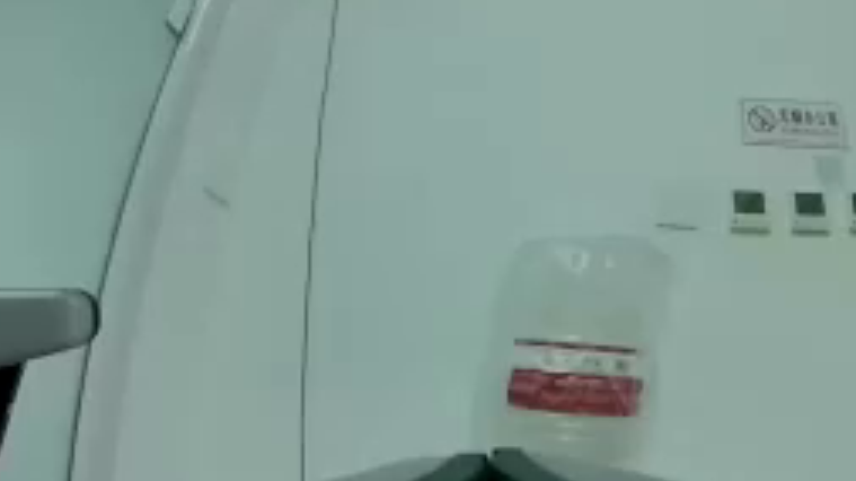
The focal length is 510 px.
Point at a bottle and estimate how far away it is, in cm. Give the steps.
Pixel: (583, 333)
Edges: (496, 332), (653, 355)
Span in pixels = √((653 − 496)² + (355 − 332)²) = 159 px
True span ≈ 24.7 cm
Distance = focal length × true span / span in pixels = 510 × 24.7 / 159 = 79.2 cm
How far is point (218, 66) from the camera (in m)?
1.095
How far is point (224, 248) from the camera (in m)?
1.119
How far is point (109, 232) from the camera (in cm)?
84.6
